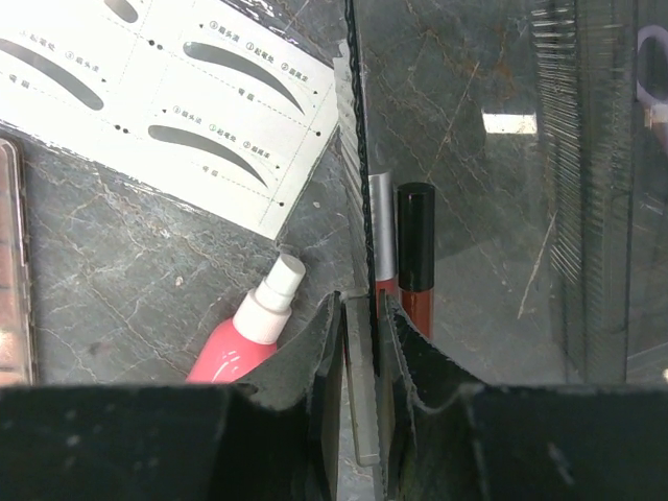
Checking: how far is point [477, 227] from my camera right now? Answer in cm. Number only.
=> 23.1
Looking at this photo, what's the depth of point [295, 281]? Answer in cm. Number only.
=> 20.5
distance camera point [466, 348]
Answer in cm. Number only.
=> 26.1
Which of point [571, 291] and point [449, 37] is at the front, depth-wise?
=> point [449, 37]
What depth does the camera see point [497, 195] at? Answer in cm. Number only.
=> 22.6
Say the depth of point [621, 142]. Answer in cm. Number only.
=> 21.9
